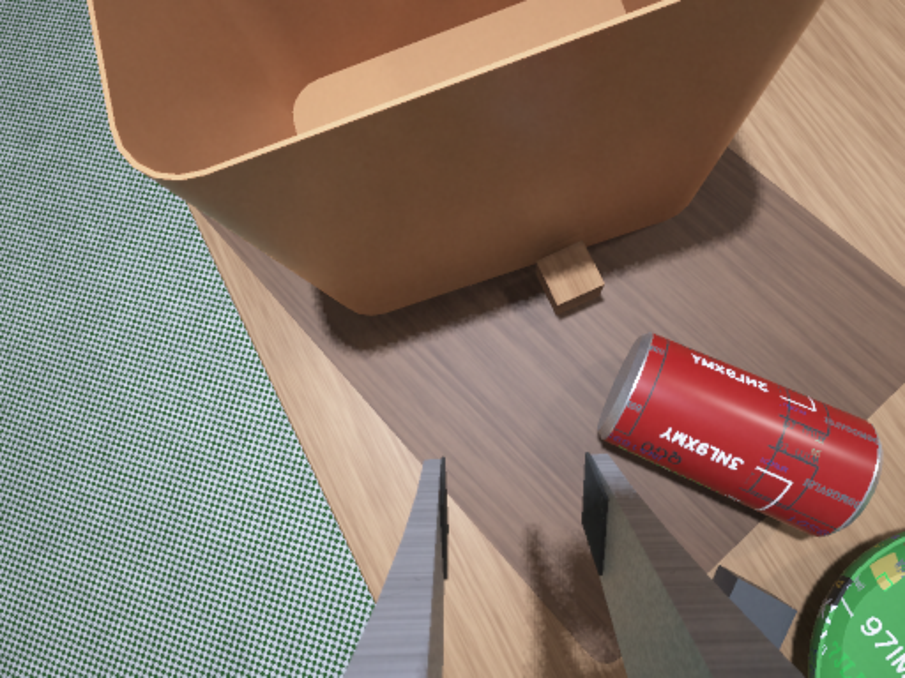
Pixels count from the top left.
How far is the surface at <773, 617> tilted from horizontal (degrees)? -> 0°
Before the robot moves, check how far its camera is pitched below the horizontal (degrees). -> 77°
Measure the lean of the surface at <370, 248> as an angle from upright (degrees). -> 0°
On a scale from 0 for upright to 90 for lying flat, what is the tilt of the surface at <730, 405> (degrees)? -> 77°
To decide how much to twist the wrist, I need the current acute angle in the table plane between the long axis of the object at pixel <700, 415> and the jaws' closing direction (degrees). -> 27°
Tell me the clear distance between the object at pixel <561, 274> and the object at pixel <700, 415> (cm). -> 3.7 centimeters
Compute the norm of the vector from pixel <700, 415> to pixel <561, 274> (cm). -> 11.2 centimeters
